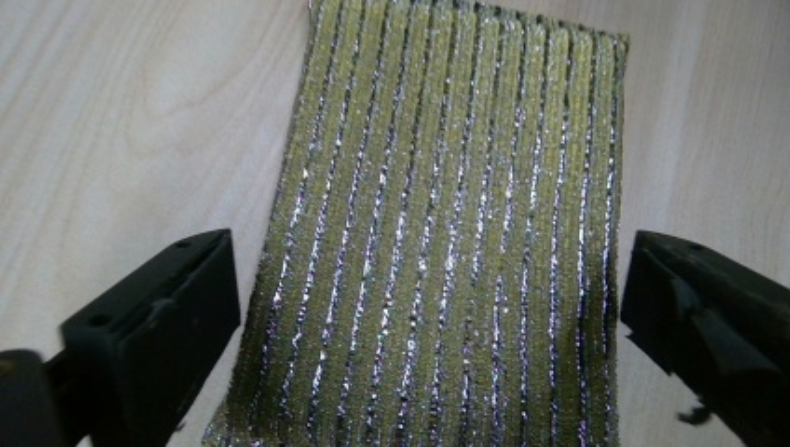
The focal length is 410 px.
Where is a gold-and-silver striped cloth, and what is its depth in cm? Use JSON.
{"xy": [429, 339], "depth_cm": 9.1}
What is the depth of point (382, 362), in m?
0.089
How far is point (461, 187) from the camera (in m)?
0.098
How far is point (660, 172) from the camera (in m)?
0.115
